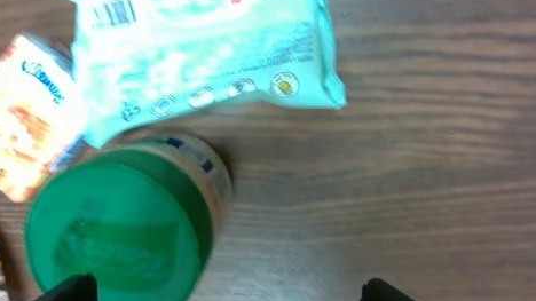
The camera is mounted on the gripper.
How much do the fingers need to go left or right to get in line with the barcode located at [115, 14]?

5.4 cm left

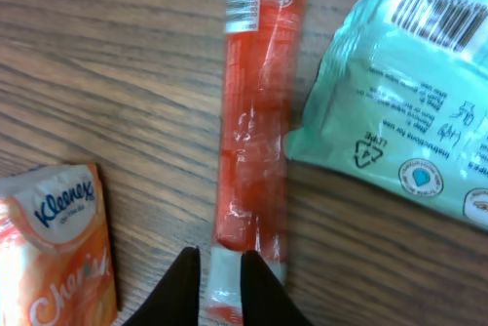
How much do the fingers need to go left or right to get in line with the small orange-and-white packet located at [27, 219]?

6.4 cm left

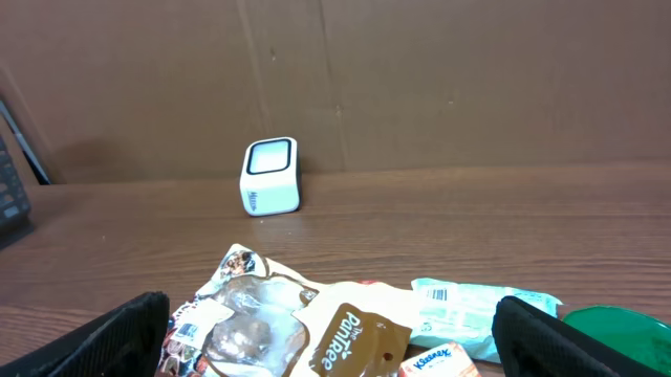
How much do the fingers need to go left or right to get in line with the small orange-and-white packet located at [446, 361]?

8.2 cm right

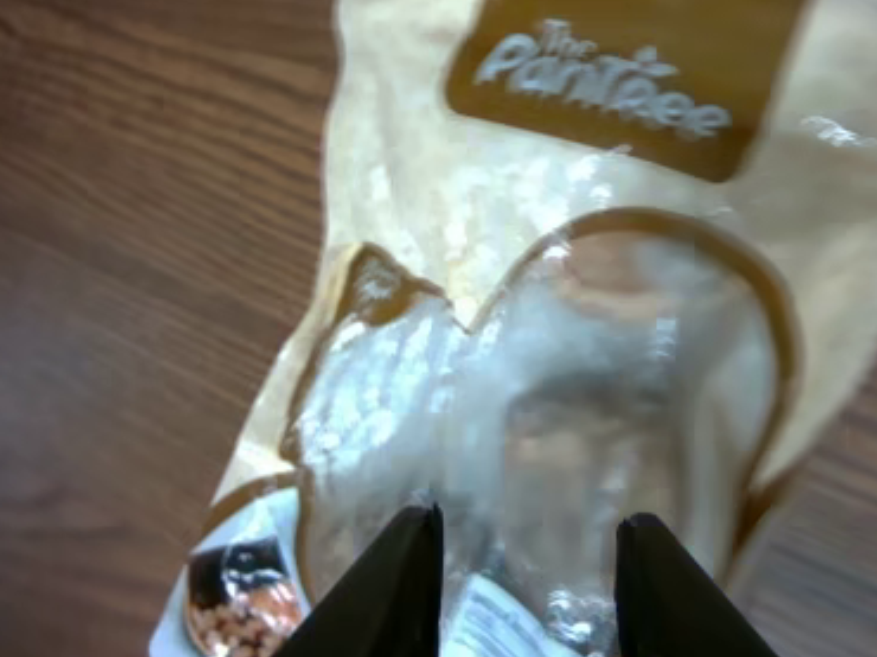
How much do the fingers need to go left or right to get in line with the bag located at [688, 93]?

3.0 cm right

